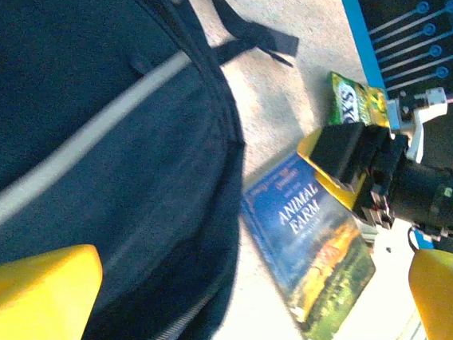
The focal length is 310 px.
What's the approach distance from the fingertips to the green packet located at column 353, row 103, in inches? Approx. 14.0 inches.
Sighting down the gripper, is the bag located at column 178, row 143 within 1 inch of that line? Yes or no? no
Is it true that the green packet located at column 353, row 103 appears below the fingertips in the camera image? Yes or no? No.
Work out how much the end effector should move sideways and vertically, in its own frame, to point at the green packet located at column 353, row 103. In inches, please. You'd move 5.5 inches to the right and 2.6 inches down.
